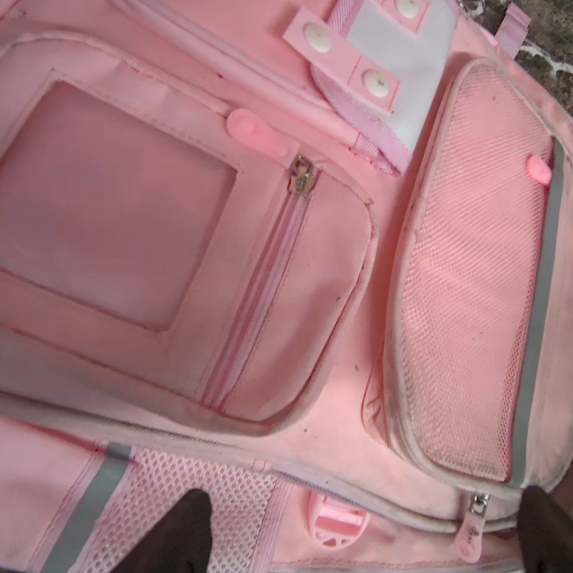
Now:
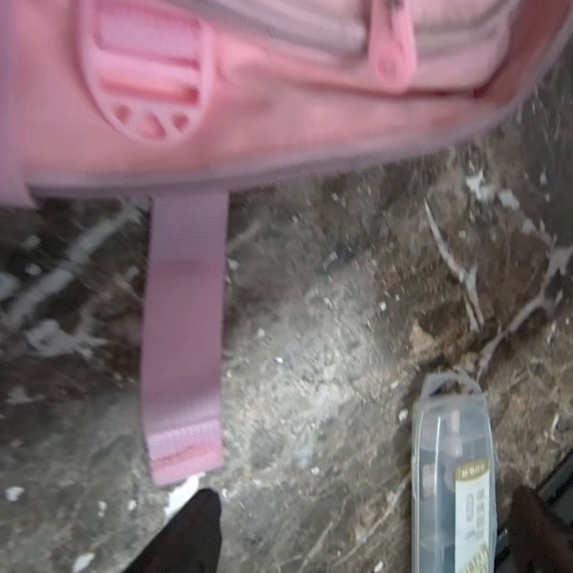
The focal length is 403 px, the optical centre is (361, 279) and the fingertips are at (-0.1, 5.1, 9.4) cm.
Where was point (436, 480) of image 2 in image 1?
out of view
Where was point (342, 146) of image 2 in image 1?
[427, 569]
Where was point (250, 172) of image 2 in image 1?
out of view
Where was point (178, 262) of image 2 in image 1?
out of view
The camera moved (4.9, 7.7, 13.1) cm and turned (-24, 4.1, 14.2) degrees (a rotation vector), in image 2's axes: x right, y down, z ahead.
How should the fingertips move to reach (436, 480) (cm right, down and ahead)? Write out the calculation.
In image 1: out of view, so can't triangulate
Depth by eye: about 19.1 cm
Right of the camera: about 3.5 cm
Down from the camera: about 8.9 cm
From the fingertips = (right, down, depth) - fingertips = (3.5, 8.9, 19.1) - (-0.1, 5.1, 9.4) = (3.6, 3.8, 9.7) cm
Between the fingers? no
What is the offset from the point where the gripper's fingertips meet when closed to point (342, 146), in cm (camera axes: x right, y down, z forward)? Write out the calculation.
In image 1: (427, 569)
Lens distortion: small, but non-square pixels can throw off triangulation
Depth by eye: about 13.4 cm
Right of the camera: about -0.6 cm
Down from the camera: about -4.1 cm
From the fingertips = (right, down, depth) - fingertips = (-0.6, -4.1, 13.4) - (-0.1, 5.1, 9.4) = (-0.5, -9.2, 4.0) cm
Between the fingers? no
